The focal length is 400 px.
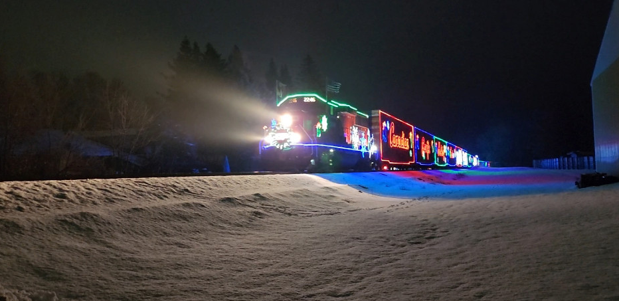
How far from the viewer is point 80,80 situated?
46981 millimetres

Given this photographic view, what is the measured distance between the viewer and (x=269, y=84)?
68.3 m

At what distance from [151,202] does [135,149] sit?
22564 mm

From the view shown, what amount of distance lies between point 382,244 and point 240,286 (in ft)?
9.61

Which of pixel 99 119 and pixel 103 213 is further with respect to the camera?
pixel 99 119

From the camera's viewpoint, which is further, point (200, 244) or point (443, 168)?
point (443, 168)

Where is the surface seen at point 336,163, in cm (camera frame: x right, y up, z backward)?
(136, -67, -2002)

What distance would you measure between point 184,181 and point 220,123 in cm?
3242

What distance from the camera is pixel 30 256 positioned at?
16.5 ft

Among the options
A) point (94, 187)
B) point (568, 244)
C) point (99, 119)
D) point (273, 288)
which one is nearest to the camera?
point (273, 288)

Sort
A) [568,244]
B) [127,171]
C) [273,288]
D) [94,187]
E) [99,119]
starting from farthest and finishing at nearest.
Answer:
[99,119] > [127,171] > [94,187] > [568,244] > [273,288]

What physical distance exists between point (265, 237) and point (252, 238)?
0.83ft

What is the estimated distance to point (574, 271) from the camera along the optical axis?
4.77 m

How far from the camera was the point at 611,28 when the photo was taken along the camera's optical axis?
14.1 meters

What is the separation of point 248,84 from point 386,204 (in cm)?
4368

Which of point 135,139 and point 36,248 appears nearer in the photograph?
point 36,248

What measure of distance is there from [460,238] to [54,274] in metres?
6.08

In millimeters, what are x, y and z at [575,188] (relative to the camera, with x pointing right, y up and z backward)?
(8804, -1253, -13121)

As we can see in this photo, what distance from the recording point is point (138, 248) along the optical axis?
6.09m

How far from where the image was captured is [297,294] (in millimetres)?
4669

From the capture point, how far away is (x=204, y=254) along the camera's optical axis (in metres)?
6.19

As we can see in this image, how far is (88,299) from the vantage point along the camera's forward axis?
4319 millimetres

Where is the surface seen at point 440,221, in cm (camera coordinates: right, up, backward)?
(284, -154, -859)
